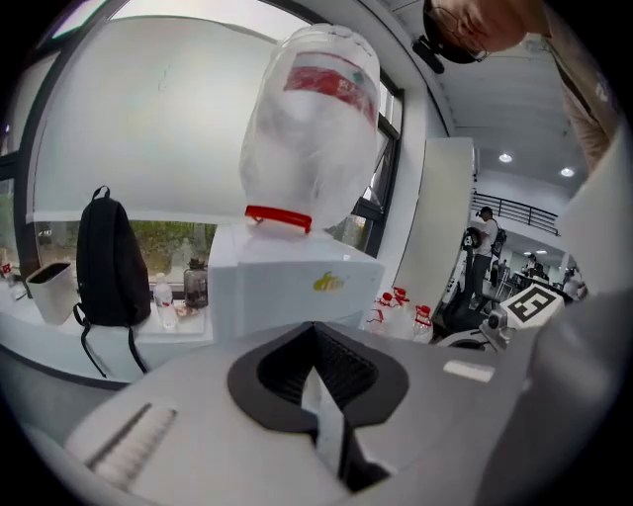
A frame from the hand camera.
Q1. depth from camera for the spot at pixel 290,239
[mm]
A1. 247

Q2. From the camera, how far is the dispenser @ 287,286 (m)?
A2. 0.17

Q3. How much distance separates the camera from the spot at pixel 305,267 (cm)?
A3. 17

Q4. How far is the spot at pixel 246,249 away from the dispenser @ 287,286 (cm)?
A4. 7

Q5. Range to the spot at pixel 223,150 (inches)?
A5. 23

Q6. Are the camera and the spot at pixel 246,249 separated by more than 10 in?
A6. No.

